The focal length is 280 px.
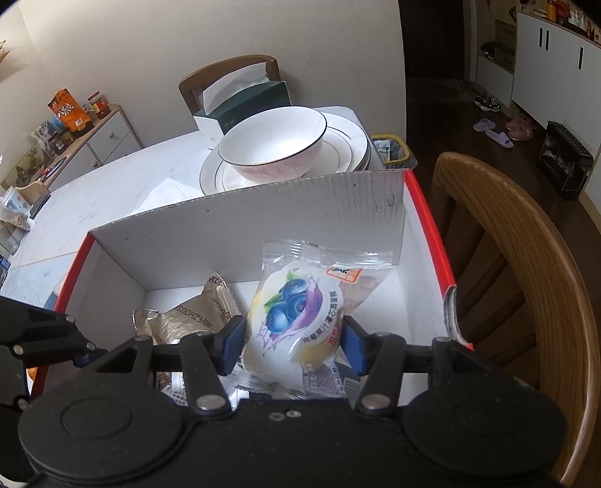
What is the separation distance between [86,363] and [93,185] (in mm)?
581

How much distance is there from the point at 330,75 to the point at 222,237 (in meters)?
1.050

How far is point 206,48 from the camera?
85.3 centimetres

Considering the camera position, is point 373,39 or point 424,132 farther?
point 424,132

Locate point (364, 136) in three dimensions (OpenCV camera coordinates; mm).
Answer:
(80, -137, 292)

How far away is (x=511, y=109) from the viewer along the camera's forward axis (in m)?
1.513

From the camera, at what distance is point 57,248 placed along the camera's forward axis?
0.425m

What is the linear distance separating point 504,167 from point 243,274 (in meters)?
1.748

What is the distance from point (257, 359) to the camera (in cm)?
12.1

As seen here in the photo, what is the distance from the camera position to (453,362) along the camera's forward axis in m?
0.077

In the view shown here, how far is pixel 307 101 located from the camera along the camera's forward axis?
1061mm

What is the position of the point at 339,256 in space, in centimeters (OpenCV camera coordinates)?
(2.3, 0.0, 14.3)

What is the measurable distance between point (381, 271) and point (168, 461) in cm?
12.7

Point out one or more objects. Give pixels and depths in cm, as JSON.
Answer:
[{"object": "blueberry-print snack packet", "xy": [297, 323], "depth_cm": 11.9}, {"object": "wooden chair", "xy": [526, 282], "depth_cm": 22.1}]

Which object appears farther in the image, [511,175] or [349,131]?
[511,175]

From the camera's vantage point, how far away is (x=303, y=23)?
30.70 inches

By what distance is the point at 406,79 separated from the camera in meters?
2.059

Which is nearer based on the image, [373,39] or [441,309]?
[441,309]
